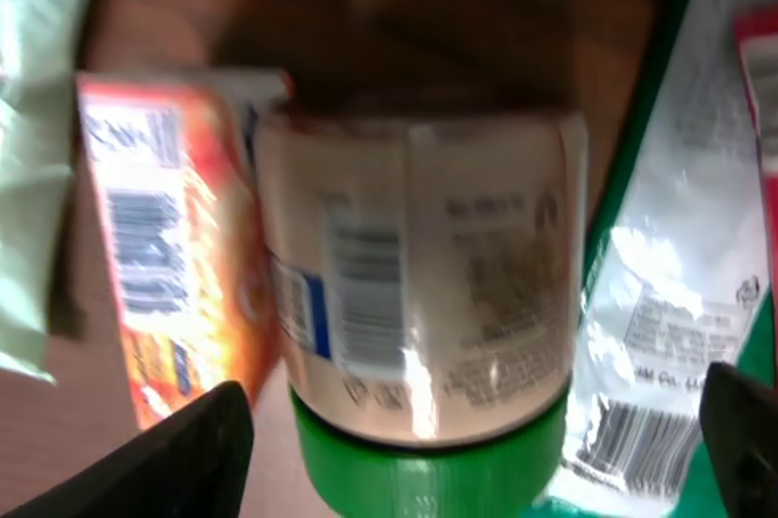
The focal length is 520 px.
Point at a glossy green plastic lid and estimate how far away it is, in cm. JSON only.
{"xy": [484, 479], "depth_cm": 9.9}
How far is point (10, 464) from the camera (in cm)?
17.7
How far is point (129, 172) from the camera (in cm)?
9.2
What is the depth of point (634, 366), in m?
0.154
